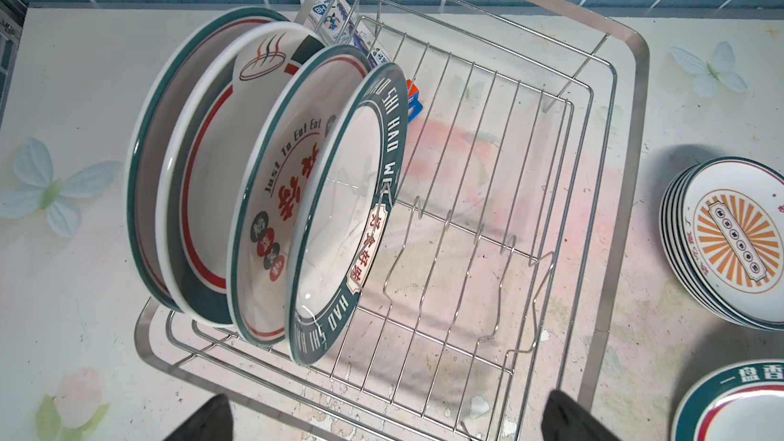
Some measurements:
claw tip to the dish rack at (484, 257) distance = 28.2 cm
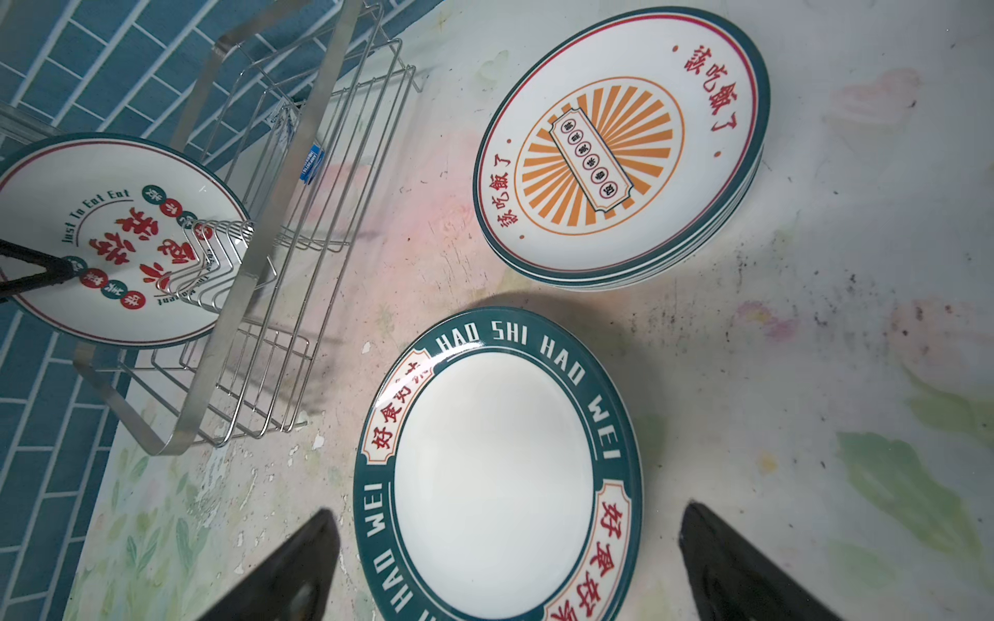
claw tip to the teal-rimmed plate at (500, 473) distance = 14.9 cm
